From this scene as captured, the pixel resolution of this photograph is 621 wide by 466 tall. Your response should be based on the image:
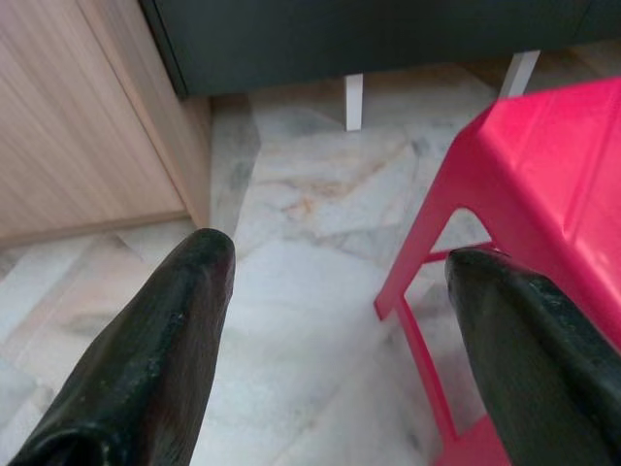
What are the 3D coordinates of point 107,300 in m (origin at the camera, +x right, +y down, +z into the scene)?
(-0.391, 0.133, 0.755)

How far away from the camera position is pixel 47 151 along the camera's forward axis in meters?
0.605

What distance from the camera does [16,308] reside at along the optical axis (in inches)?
29.87

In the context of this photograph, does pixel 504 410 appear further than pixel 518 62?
No

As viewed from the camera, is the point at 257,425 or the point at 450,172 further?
the point at 257,425

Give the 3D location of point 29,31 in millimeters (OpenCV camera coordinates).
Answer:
(-329, -233, 462)

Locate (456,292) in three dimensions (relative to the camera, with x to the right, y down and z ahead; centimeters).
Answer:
(3.5, 1.5, 9.6)

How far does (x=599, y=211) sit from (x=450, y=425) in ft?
1.080

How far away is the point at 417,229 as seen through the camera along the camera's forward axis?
1.606ft

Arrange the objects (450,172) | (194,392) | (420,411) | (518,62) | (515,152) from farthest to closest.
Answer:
(518,62), (420,411), (450,172), (515,152), (194,392)

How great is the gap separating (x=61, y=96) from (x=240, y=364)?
0.481 metres

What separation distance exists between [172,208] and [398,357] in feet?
1.607

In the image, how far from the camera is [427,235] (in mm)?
462

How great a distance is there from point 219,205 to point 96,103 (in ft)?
1.187

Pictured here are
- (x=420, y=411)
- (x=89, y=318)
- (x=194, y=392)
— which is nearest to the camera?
(x=194, y=392)

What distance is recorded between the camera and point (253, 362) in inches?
26.30

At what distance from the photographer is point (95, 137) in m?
0.595

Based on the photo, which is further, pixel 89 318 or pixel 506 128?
pixel 89 318

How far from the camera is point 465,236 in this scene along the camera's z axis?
75.4 cm

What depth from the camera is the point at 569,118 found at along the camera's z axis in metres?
0.325

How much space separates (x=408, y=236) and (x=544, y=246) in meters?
0.257

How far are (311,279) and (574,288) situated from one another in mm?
536

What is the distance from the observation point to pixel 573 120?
0.323 metres
